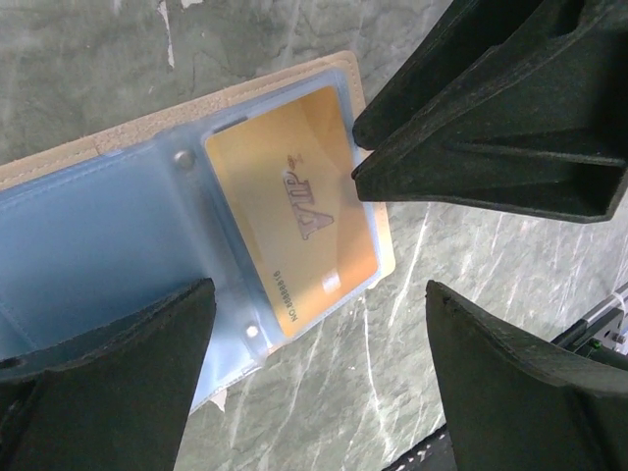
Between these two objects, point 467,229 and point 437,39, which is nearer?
point 437,39

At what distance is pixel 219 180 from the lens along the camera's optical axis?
0.141 m

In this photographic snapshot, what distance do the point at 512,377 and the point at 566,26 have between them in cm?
8.0

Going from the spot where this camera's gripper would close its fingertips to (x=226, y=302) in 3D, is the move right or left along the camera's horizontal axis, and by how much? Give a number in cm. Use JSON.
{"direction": "left", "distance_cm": 3.3}

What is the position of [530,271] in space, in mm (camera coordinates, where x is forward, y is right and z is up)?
(312, 164, -27)

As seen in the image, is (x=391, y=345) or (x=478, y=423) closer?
(x=478, y=423)

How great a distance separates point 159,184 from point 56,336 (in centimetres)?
5.2

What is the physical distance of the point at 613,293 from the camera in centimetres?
45.5

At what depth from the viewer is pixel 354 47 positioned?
16.7 centimetres

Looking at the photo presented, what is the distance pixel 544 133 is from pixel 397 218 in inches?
3.67

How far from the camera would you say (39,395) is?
6.4 centimetres

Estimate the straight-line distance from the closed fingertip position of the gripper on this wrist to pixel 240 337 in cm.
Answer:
3.9

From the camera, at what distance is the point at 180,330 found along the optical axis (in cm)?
12.1

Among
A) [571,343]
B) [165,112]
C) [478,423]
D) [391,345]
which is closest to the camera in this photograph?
[478,423]

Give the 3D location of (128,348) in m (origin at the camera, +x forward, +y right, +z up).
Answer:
(0.091, -0.039, -0.024)

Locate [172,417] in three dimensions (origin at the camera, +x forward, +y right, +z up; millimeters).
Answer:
(115, -38, -49)

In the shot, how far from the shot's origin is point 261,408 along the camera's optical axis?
18.9cm

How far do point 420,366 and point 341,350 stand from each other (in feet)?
0.241

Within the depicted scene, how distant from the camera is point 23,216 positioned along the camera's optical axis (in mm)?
112

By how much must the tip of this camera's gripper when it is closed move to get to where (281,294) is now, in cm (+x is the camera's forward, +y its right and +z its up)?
(1.6, -1.4, -0.5)

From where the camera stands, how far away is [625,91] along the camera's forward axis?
107 millimetres

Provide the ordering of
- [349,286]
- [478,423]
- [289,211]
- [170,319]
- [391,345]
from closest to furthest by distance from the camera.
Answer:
1. [478,423]
2. [170,319]
3. [289,211]
4. [349,286]
5. [391,345]

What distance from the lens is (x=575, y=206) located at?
13.0 cm

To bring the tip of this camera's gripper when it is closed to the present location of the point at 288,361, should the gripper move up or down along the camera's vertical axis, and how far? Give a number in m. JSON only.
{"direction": "down", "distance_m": 0.038}

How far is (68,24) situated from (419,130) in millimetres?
100

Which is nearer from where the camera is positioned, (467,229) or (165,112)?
(165,112)

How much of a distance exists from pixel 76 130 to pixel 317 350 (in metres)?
0.133
